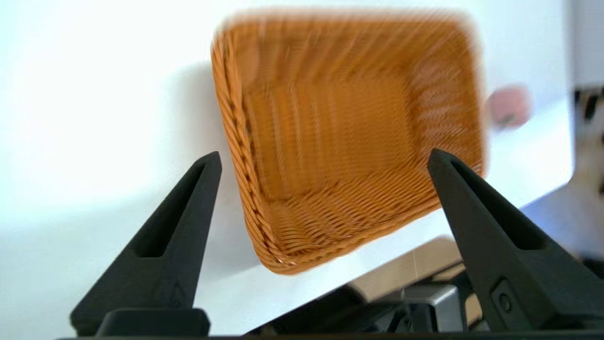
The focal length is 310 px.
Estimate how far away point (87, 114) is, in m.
0.24
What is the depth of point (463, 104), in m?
0.35
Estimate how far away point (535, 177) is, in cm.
59.5
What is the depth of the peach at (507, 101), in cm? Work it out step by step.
Real span ≈ 7.3 cm
Edge pixels: (505, 86), (513, 128)
Apparent span = √((513 − 505)² + (128 − 86)²) = 43 px
Depth = focal length × real span / apparent span = 310 × 7.3 / 43 = 52.6 cm
